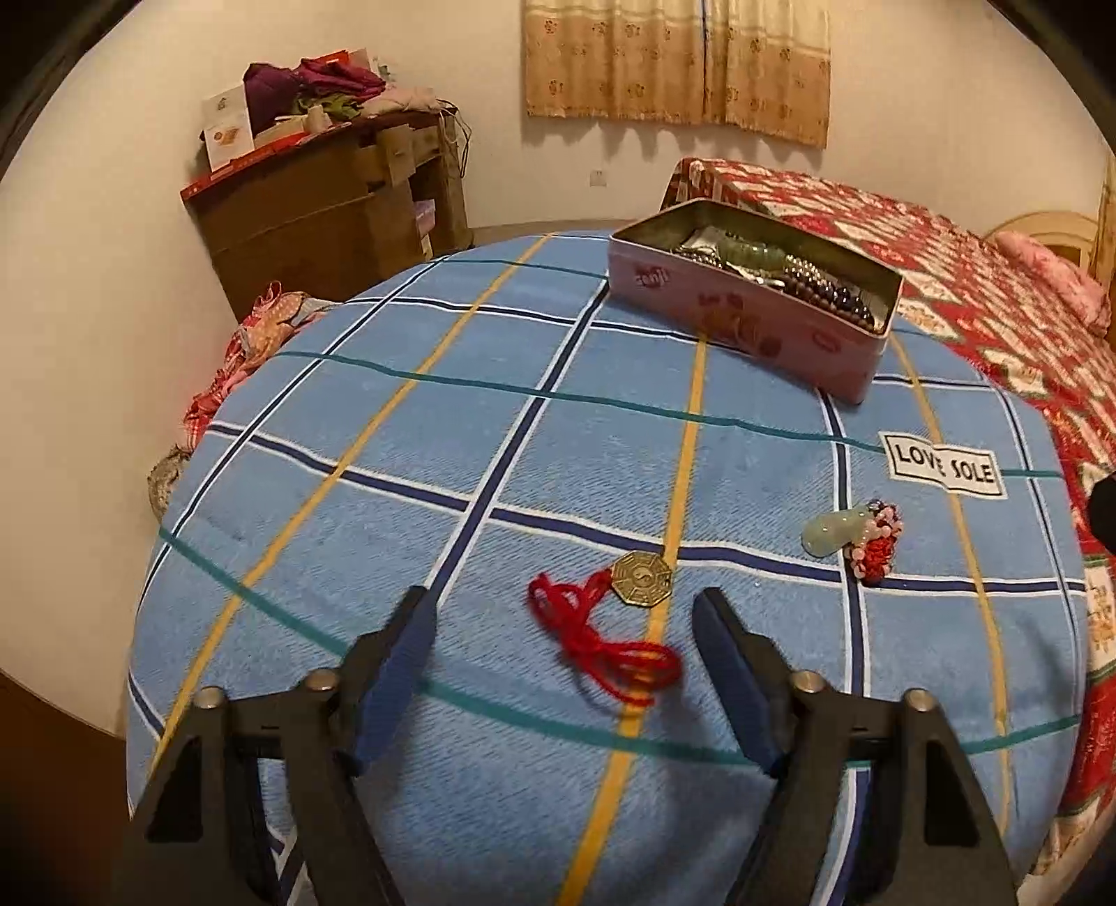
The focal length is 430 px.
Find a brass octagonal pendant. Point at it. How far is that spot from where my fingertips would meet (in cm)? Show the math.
Where the fingertips would meet: at (561, 592), depth ≈ 13.1 cm
Brass octagonal pendant: at (642, 578), depth ≈ 15.1 cm
Forward = object depth − fingertip depth = 15.1 − 13.1 = 2.0 cm
Right of the fingertips ≈ 2.9 cm
Down from the fingertips ≈ 0.1 cm
Straight-line distance = √(forward² + right² + down²) = √(2.0² + 2.9² + 0.1²) = 3.5 cm
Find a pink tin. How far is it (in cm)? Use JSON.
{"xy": [746, 329], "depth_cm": 23.7}
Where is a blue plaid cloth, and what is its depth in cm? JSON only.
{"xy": [420, 447], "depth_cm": 19.9}
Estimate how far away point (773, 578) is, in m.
0.15
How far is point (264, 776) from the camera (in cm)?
9.2
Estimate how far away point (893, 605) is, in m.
0.13
